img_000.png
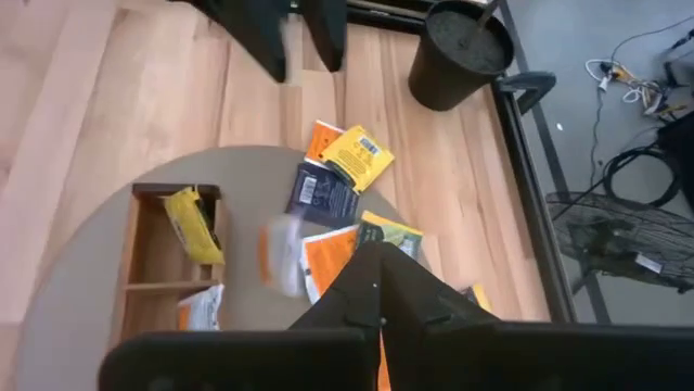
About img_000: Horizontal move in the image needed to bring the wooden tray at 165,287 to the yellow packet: right.
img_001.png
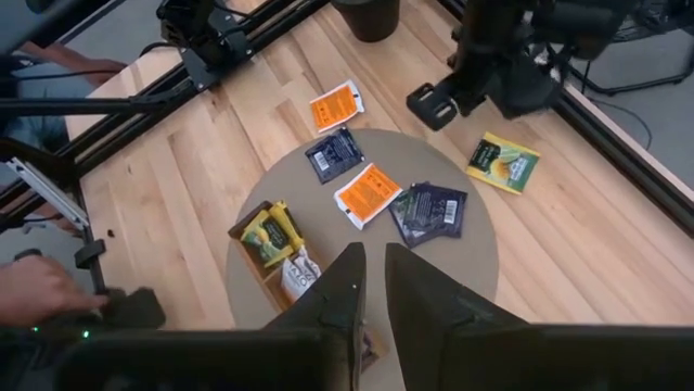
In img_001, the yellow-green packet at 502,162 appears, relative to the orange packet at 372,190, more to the right.
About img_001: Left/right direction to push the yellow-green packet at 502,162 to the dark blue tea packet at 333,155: left.
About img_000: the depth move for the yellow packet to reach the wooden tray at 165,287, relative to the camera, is closer
